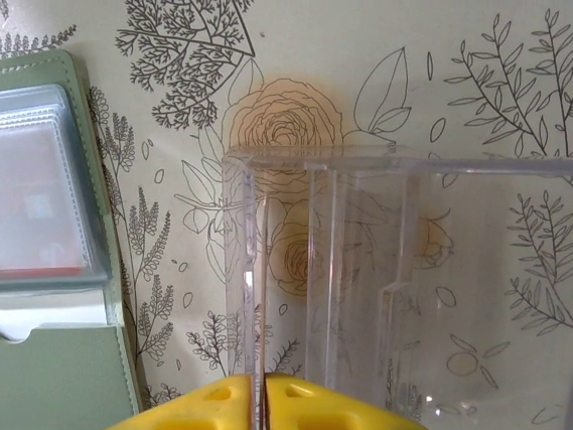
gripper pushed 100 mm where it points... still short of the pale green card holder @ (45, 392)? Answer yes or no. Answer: no
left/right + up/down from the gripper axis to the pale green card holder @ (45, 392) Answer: You'd move 93 mm to the left and 62 mm down.
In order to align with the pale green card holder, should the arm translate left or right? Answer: That's left.
